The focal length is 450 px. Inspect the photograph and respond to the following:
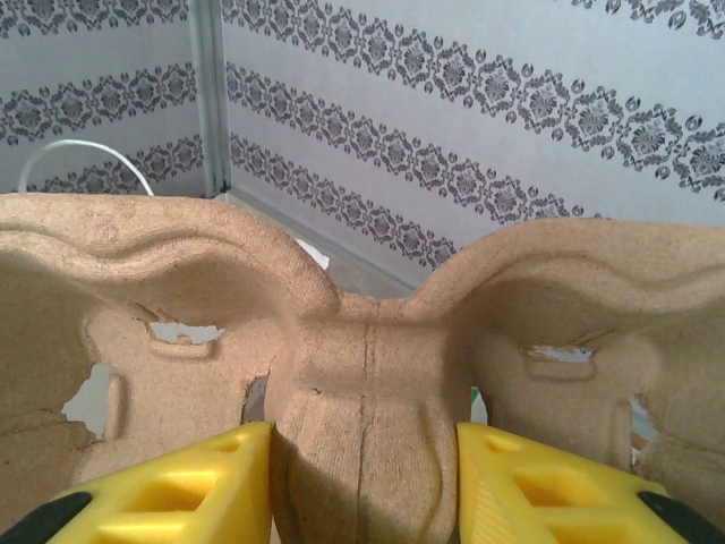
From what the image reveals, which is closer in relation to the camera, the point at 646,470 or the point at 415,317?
the point at 415,317

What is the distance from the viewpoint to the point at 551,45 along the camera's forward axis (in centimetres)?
48.8

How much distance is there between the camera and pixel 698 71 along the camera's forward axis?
426 mm

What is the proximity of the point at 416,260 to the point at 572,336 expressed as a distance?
2.103 feet

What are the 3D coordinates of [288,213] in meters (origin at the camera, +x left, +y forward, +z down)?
(0.147, 0.883, -0.125)

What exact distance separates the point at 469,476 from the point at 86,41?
0.78 meters

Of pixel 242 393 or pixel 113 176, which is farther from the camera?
pixel 113 176

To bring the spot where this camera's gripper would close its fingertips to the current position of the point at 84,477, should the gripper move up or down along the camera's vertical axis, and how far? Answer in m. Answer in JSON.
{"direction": "down", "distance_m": 0.020}

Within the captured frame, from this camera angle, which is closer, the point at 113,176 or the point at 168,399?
the point at 168,399

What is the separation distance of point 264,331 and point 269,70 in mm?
729

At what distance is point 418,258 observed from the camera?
2.434 feet

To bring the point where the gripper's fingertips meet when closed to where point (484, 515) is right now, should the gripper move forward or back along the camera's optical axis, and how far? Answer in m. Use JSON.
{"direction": "back", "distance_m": 0.023}

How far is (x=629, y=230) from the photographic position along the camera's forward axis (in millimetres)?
85

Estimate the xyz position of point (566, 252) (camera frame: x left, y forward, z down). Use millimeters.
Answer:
(-39, 85, -5)

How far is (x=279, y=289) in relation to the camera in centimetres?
9.0

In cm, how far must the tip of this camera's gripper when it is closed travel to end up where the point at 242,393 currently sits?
4.6

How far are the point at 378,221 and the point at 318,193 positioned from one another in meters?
0.13

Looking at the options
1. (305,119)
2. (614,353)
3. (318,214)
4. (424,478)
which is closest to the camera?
(424,478)

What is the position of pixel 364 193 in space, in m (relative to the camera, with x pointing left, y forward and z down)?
(-0.002, 0.745, -0.139)

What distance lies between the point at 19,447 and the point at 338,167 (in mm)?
686

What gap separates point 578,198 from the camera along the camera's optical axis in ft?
1.80

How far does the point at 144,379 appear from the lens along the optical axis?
0.12 metres

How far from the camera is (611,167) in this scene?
1.671 feet

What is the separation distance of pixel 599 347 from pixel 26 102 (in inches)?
30.06

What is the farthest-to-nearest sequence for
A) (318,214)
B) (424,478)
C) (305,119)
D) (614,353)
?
(318,214)
(305,119)
(614,353)
(424,478)

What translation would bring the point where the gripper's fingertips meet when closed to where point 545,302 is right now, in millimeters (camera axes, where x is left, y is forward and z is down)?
(-39, 3, -30)

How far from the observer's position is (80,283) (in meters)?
0.09
